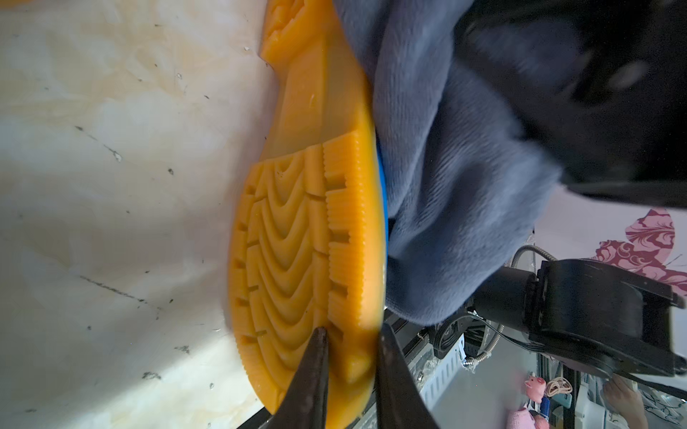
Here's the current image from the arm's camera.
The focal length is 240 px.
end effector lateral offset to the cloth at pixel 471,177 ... right: 45 millimeters
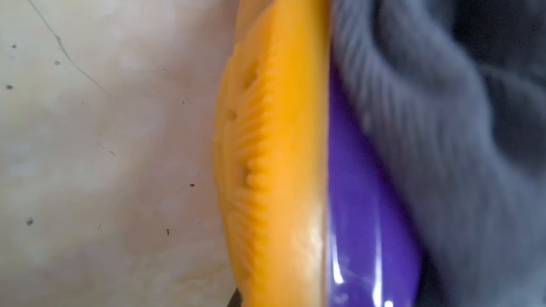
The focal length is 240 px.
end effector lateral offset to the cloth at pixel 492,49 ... right: 50 millimeters
